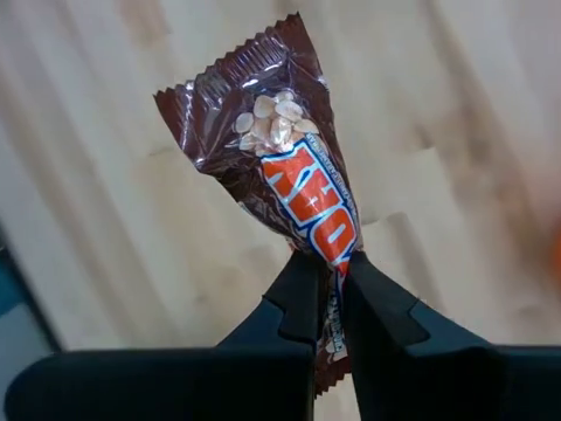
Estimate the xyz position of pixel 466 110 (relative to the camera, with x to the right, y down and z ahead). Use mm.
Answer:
(160, -86, 316)

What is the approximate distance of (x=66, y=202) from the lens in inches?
16.23

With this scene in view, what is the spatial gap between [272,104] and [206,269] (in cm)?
31.7

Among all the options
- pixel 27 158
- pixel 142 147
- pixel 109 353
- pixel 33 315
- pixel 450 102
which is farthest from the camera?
pixel 33 315

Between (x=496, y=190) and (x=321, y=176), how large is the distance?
289 mm

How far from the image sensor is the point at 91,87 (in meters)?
0.383

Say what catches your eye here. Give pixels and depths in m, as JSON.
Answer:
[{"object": "wrapper", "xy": [332, 239], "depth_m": 0.095}, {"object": "dark brown candy bar", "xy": [281, 139], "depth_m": 0.095}]

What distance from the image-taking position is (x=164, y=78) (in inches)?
14.41

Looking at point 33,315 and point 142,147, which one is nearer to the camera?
point 142,147

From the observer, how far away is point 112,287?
16.52 inches

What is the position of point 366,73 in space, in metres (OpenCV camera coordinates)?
(0.075, -0.120, 0.328)

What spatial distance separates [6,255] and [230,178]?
1.463 feet

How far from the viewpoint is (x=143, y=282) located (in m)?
0.411

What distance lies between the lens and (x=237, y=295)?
0.392 metres

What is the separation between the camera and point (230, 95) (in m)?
0.098

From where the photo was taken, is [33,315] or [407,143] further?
[33,315]

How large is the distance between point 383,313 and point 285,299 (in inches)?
0.75

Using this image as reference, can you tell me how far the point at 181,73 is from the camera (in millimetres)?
362
